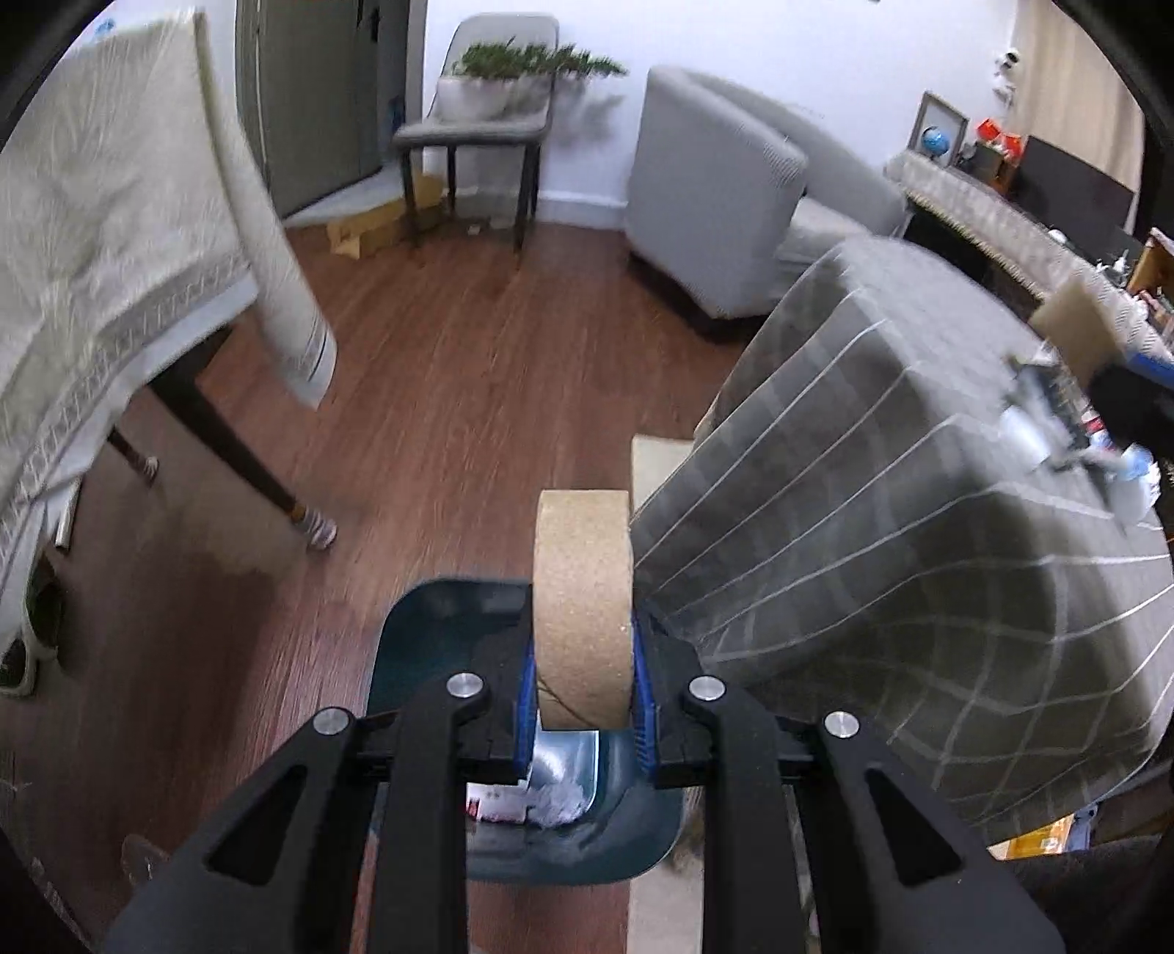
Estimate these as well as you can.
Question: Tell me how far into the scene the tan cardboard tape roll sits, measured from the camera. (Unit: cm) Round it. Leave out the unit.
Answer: 9

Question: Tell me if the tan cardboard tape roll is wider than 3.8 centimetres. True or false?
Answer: false

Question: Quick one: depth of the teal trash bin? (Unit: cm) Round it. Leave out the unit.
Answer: 35

